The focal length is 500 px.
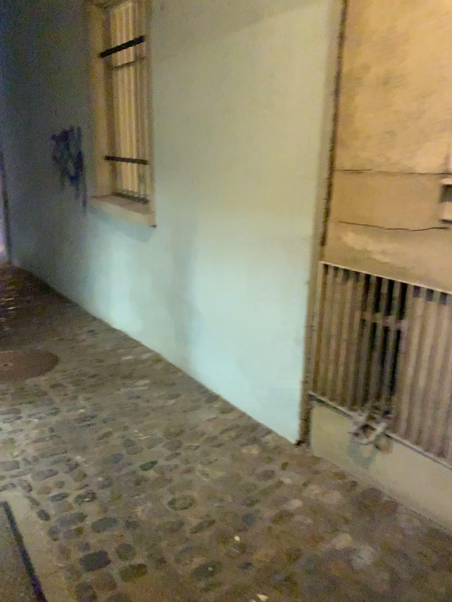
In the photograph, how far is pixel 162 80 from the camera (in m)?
3.10

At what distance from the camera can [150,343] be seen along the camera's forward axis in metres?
3.77

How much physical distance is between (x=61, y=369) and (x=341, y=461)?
2095 millimetres

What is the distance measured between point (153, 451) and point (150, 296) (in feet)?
4.96

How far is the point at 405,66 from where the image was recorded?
1.68 m

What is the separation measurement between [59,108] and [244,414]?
377 centimetres

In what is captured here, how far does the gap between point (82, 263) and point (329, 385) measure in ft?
11.1

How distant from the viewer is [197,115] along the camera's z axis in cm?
278

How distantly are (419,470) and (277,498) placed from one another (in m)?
0.56

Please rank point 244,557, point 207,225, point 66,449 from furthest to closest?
point 207,225, point 66,449, point 244,557

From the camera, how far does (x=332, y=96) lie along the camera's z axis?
194cm

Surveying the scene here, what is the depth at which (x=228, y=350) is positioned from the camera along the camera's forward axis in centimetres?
280

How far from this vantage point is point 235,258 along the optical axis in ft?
8.59

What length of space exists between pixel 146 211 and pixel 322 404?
2.02 m

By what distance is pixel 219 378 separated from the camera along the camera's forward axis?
2930 mm

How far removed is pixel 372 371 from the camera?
204cm

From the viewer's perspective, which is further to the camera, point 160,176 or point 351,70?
point 160,176

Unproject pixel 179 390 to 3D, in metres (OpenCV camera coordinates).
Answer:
(-0.28, 0.59, 3.06)

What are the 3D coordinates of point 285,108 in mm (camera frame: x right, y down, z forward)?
(252, -786, 2113)

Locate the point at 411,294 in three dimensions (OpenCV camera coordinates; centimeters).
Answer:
(68, 0, 181)

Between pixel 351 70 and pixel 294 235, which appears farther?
pixel 294 235

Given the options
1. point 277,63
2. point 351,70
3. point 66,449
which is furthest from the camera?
point 66,449
